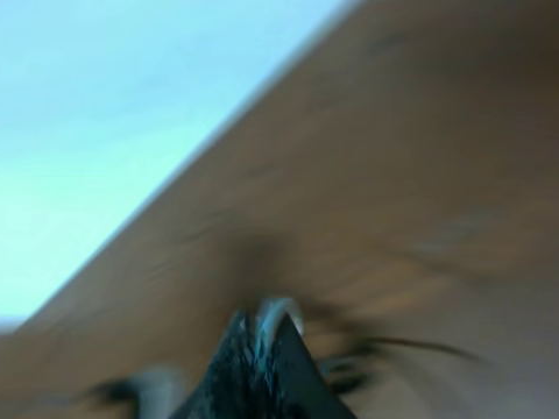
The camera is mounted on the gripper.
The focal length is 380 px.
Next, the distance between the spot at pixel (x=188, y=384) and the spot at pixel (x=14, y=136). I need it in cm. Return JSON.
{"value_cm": 41.8}
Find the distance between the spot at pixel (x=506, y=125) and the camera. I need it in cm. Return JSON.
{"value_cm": 34.2}
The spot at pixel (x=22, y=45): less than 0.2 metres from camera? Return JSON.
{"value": false}
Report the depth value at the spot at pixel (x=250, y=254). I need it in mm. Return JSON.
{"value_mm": 504}
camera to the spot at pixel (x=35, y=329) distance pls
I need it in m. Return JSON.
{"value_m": 0.919}
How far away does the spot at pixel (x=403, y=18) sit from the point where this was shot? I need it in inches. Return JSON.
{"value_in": 16.6}
